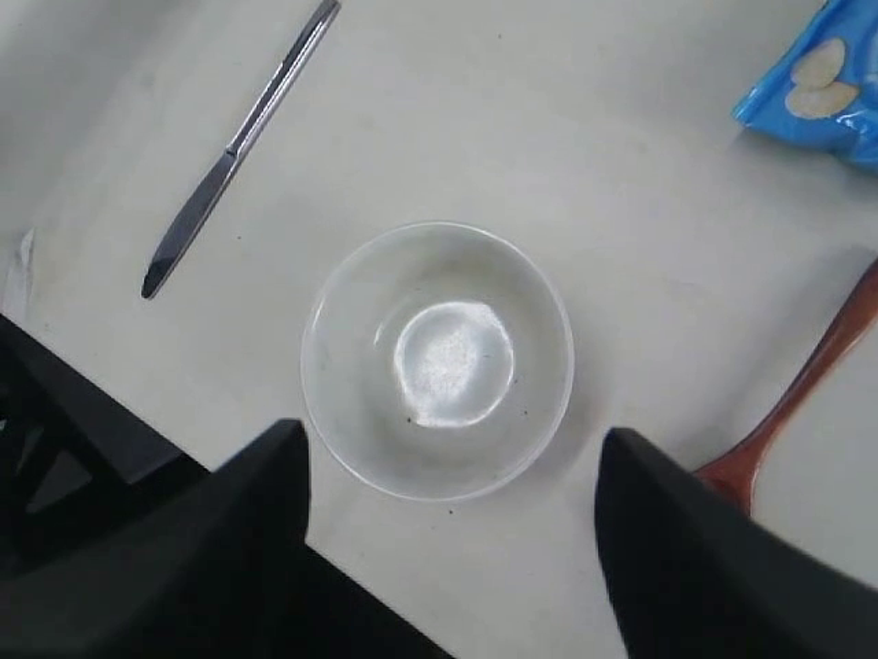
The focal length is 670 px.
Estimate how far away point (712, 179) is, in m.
0.341
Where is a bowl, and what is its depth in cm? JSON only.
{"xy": [436, 342], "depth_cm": 35.2}
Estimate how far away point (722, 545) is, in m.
0.079
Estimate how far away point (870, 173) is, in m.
0.324
